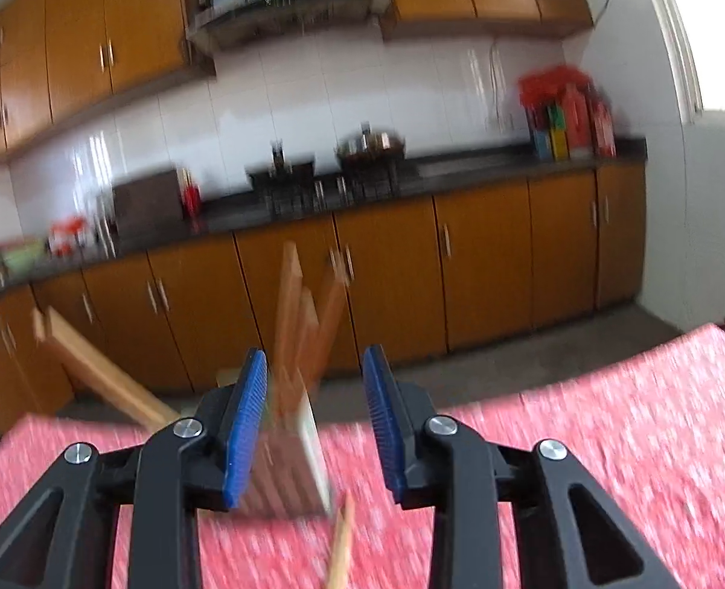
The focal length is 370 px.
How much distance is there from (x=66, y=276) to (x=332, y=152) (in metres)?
1.46

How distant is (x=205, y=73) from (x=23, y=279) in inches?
54.79

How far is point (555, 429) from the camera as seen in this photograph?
0.38 meters

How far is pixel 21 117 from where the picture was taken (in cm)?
117.4

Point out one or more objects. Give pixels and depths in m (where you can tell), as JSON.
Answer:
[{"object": "holder", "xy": [299, 463], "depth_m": 0.279}, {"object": "chopstick", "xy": [338, 577], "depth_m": 0.253}, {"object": "cloth", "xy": [619, 475]}]

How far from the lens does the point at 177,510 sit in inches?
2.17

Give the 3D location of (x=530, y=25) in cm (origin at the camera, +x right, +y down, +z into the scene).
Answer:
(91.8, -132.2, 138.7)

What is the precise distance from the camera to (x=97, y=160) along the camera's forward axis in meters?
1.66

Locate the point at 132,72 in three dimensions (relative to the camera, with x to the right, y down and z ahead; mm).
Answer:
(-1009, -992, 1213)

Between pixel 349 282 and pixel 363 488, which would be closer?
pixel 363 488

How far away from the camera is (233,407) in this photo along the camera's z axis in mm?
88

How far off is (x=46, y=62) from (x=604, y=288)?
3078 mm

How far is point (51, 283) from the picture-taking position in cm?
131.6

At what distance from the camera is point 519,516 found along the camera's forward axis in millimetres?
71

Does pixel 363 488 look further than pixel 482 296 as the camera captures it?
No

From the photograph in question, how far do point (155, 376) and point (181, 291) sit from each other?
49.2cm

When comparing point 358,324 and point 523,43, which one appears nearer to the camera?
point 358,324

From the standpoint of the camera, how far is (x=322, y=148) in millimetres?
1788
